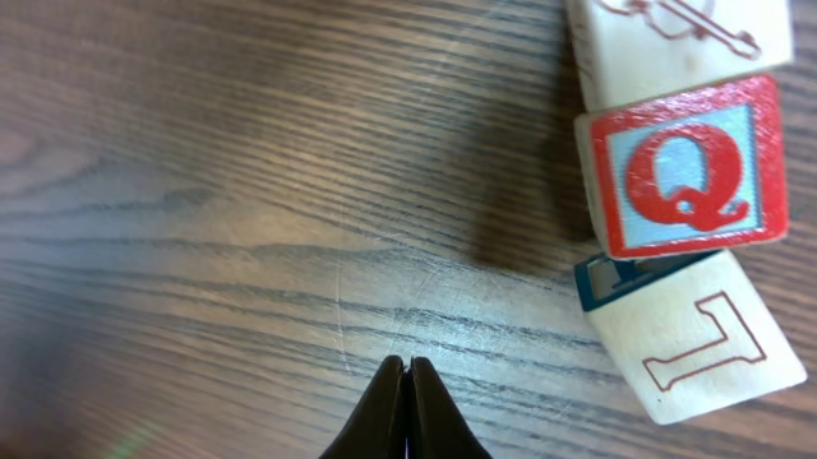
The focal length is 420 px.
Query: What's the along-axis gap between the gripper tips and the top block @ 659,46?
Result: 0.7 centimeters
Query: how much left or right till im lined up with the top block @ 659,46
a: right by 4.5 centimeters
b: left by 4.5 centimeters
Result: a: right by 4.5 centimeters
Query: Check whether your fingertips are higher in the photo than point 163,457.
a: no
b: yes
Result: b: yes
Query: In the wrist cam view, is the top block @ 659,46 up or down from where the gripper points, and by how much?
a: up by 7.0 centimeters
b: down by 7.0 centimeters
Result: a: up by 7.0 centimeters
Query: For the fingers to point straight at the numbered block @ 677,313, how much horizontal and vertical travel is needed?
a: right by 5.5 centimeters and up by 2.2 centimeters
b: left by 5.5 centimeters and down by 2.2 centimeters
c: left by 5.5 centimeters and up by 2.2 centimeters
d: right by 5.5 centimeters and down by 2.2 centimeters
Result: a: right by 5.5 centimeters and up by 2.2 centimeters
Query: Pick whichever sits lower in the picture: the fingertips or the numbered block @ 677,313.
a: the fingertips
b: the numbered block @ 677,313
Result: a: the fingertips
